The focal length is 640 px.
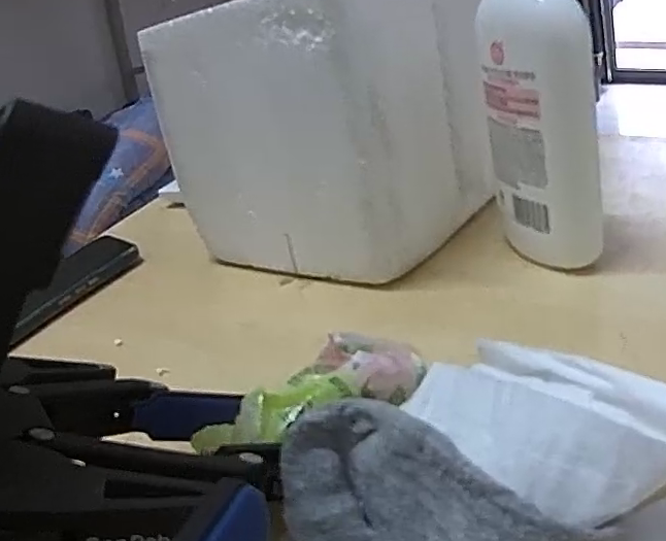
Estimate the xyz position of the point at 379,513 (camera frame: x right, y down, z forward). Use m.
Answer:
(0.010, 0.067, 0.166)

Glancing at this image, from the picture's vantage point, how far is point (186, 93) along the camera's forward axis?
359 mm

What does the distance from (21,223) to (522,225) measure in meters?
0.250

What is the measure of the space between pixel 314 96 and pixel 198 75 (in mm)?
89

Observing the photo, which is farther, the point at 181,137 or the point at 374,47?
the point at 181,137

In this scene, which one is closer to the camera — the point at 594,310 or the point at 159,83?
the point at 594,310

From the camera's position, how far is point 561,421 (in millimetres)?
152

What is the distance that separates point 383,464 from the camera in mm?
165

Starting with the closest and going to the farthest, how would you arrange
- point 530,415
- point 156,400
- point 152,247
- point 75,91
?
point 530,415 < point 156,400 < point 152,247 < point 75,91

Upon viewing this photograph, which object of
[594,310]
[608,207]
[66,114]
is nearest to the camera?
[66,114]

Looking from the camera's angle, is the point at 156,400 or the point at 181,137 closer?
the point at 156,400

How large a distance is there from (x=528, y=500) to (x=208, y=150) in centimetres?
28.8

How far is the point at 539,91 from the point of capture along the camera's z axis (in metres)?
0.263

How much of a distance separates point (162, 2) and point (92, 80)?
0.524 m

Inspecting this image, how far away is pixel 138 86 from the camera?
2.634m

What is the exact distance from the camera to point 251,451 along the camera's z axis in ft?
0.635

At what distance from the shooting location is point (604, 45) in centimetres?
326.8

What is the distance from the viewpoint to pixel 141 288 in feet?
1.405

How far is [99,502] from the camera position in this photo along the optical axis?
0.435 ft

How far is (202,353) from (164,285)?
11.0cm

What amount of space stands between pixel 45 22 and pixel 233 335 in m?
2.475

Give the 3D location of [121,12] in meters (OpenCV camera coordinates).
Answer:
(-1.001, -1.104, 2.531)

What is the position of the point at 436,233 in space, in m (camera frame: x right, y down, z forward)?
(0.058, -0.021, 0.352)
